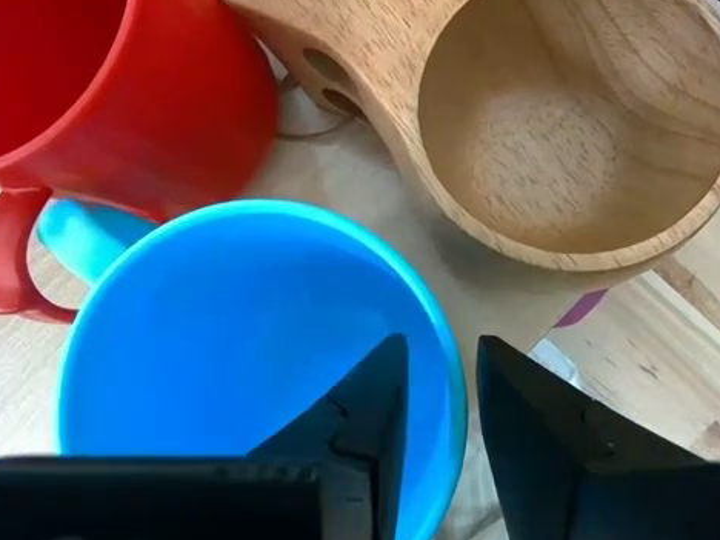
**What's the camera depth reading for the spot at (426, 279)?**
7.4 inches

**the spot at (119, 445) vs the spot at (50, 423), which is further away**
the spot at (50, 423)

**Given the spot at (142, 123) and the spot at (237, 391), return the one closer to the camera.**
the spot at (142, 123)

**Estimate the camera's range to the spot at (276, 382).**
6.1 inches

